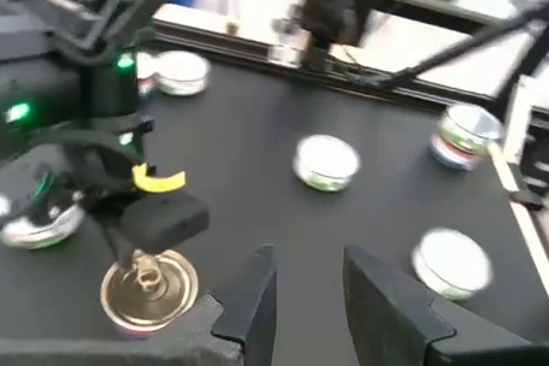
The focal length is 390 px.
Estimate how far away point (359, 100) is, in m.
0.72
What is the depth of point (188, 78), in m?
0.61
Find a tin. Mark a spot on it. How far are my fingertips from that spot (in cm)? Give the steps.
Where the fingertips would meet: at (310, 268), depth ~ 11.0 cm
Tin: at (148, 291), depth ~ 40.6 cm
Ahead = object depth - fingertip depth = 40.6 - 11.0 = 29.6 cm
Right of the fingertips ~ -14.1 cm
Down from the fingertips ~ 7.7 cm
Total distance = sqrt(ahead**2 + right**2 + down**2) = sqrt(29.6**2 + (-14.1)**2 + 7.7**2) = 33.7 cm
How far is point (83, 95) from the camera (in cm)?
26.4
